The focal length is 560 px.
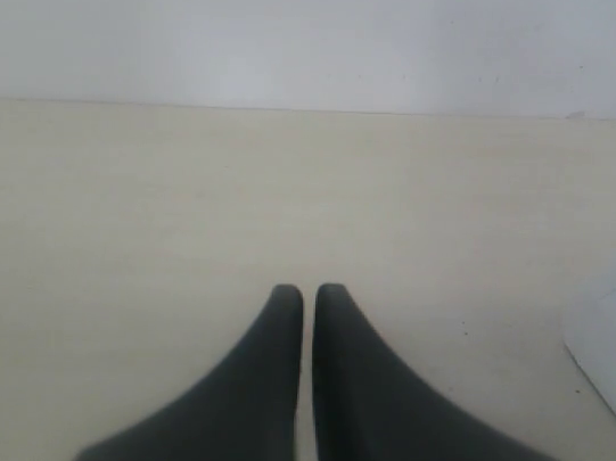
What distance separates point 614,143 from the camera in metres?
0.648

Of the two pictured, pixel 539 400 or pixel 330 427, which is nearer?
pixel 330 427

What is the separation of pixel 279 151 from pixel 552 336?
1.097 ft

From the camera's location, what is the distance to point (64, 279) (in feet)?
1.386

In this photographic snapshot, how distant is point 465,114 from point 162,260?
44.8 cm

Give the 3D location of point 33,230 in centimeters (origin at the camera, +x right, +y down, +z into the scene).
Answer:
(-22.7, -0.1, 47.2)

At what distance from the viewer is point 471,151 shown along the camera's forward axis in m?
0.621

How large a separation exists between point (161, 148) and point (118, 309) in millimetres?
252

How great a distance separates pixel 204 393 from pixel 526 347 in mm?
347

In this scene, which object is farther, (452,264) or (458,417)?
(452,264)

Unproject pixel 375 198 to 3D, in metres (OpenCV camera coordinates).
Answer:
(0.064, -0.030, 0.531)

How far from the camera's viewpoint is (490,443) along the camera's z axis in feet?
0.204

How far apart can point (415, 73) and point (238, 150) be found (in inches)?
9.69

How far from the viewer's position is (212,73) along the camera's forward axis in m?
0.679

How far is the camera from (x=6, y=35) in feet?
2.123

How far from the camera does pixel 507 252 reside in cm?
46.6

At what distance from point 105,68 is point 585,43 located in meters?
0.579

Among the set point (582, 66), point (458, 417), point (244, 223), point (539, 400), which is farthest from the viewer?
point (582, 66)

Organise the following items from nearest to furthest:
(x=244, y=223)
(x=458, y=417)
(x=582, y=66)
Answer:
(x=458, y=417) < (x=244, y=223) < (x=582, y=66)

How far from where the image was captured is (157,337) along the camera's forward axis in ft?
1.237

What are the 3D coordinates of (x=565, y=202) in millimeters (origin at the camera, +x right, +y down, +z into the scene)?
(246, -27, 534)

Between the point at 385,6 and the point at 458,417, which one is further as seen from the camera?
the point at 385,6

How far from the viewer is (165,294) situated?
1.351ft
